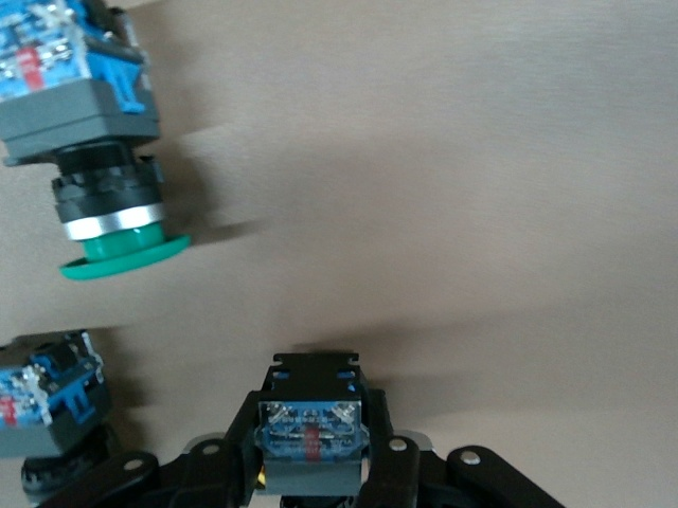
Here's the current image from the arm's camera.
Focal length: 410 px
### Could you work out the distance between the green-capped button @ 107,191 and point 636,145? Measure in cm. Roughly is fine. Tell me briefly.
16 centimetres or so.

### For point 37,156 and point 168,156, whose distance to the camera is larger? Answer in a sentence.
That would be point 168,156.

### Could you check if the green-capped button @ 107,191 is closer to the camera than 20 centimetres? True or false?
True

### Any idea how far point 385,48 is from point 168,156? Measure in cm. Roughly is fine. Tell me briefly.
Around 8 centimetres.

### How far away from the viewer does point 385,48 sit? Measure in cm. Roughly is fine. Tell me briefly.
Roughly 12 centimetres from the viewpoint.

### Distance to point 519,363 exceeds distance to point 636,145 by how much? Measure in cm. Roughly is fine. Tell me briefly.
About 3 centimetres.

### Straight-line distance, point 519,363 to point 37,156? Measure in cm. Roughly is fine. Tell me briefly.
Just about 17 centimetres.

